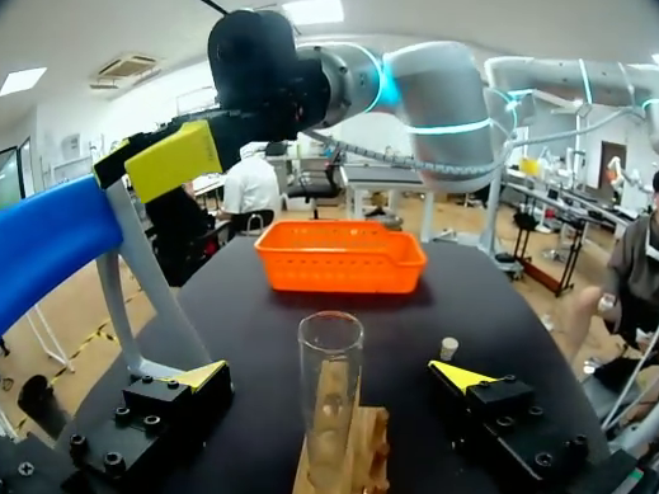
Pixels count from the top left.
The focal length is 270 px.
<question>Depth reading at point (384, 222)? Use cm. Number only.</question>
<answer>232.1</answer>
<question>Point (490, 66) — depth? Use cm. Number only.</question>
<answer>40.3</answer>
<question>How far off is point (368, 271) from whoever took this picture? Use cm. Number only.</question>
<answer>44.4</answer>
